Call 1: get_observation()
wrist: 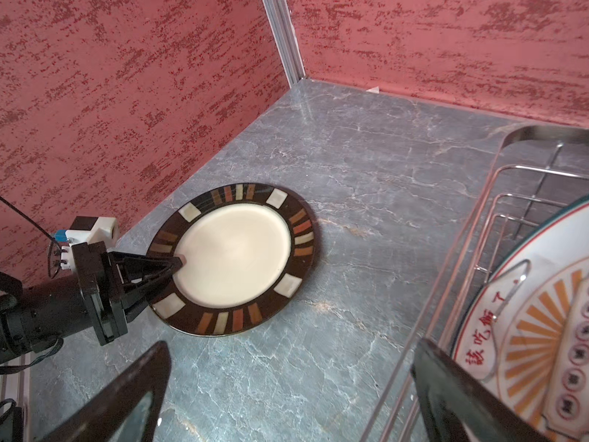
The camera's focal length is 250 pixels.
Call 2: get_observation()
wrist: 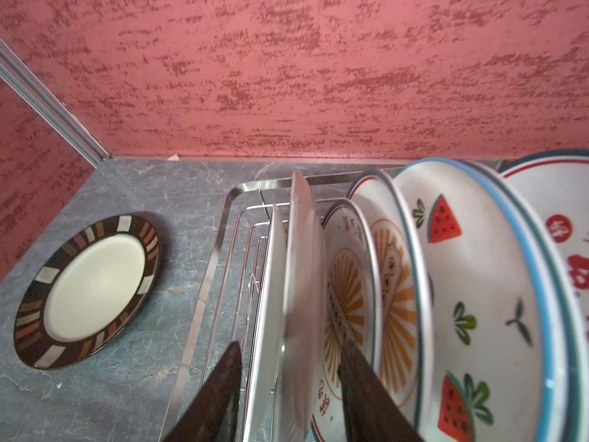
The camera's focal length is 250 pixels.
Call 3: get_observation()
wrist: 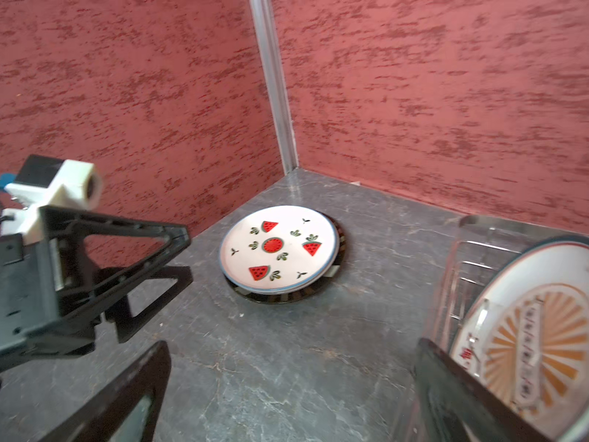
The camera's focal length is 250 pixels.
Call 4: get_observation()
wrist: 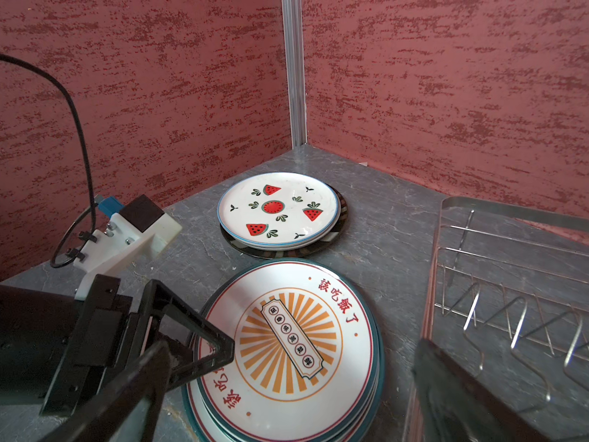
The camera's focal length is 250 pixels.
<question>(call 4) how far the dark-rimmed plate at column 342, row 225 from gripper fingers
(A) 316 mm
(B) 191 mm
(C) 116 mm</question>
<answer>(A)</answer>
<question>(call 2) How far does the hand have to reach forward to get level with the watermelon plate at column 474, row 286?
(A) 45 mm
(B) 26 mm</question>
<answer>(A)</answer>
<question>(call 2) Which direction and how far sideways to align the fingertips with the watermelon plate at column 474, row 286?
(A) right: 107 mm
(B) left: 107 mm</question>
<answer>(A)</answer>
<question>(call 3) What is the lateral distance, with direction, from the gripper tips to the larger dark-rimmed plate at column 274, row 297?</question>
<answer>Left: 16 mm.</answer>
